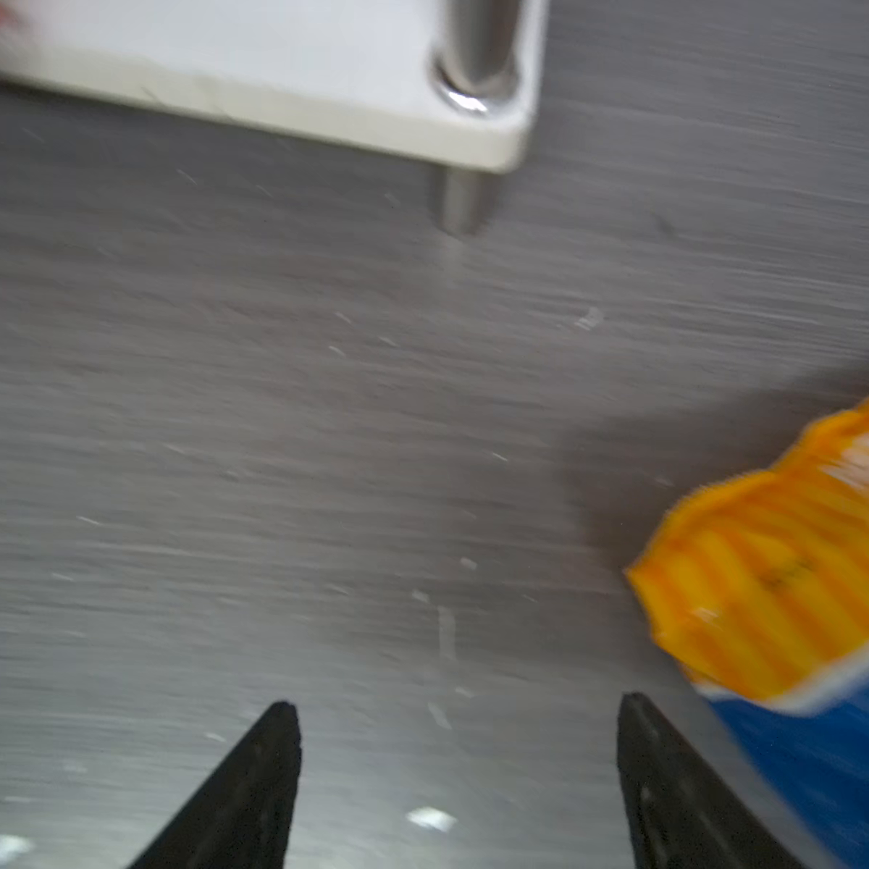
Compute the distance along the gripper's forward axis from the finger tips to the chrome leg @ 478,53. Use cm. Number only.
10.7
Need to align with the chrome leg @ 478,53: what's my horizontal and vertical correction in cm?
right by 0.1 / up by 11.8
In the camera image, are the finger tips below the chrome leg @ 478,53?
yes
